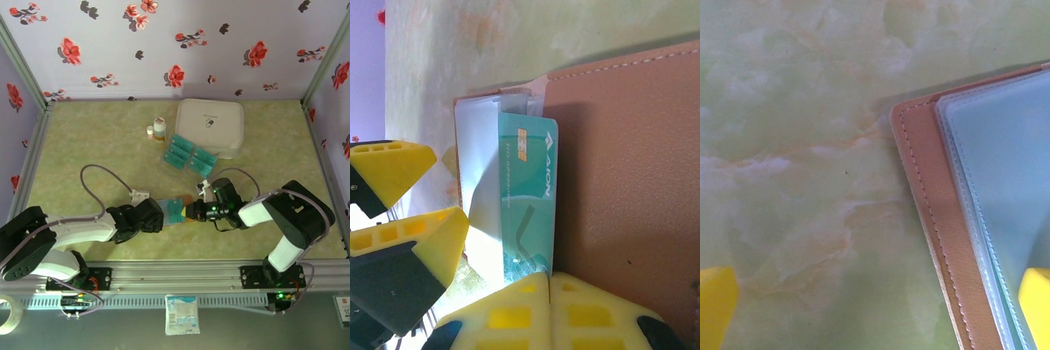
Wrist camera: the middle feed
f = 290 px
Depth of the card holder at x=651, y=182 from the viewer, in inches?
2.7 in

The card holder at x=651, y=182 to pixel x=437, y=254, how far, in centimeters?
11.3 cm

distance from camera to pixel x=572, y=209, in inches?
3.7 in

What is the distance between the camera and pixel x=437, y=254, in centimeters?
14.4 cm

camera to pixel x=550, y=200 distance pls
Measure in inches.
3.6 in

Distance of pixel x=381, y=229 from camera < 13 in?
Yes

